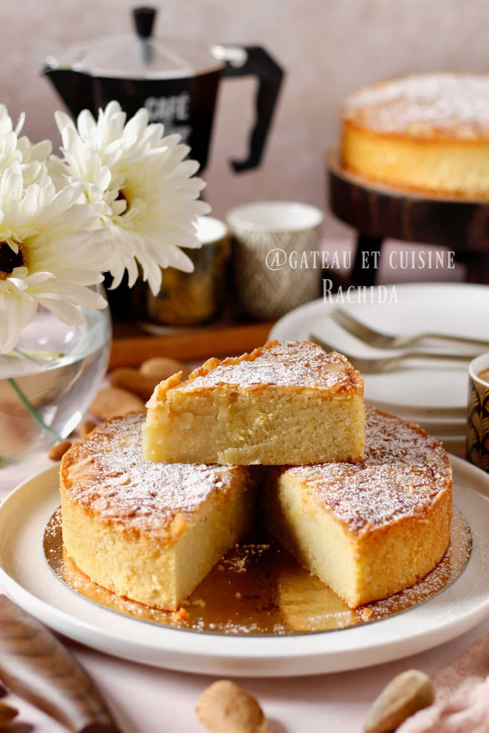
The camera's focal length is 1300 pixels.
camera proximity the coffee pot lid vs the round cake on plate at column 219, row 507: The round cake on plate.
nearer of the cake slice at column 260, row 409 and the black moka pot: The cake slice.
3D distance between the cake slice at column 260, row 409 and the black moka pot at column 166, row 82: 30.5cm.
real distance the wooden tray at column 185, row 343 to the coffee pot lid at column 138, row 54: 20.1cm.
the wooden tray/the surface at column 360, row 67 closer to camera: The wooden tray.
farther item, the surface at column 116, row 205 vs the surface at column 21, row 9: The surface at column 21, row 9.
